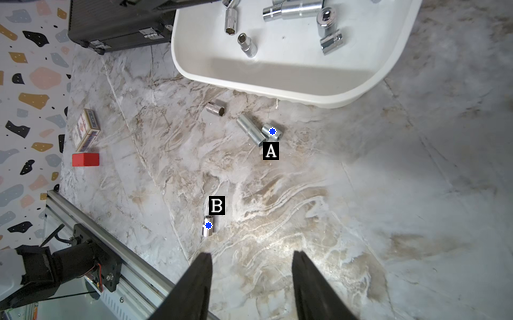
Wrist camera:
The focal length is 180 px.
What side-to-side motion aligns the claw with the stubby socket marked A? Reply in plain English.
Should be 0.9 in to the right.
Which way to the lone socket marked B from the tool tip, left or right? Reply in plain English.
The lone socket marked B? left.
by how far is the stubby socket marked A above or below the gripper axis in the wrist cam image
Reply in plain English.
You need 0.6 in up.
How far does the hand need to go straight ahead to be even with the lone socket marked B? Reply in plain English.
5.3 in forward.
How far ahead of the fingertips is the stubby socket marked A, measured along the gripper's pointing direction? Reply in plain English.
Estimated 6.0 in.
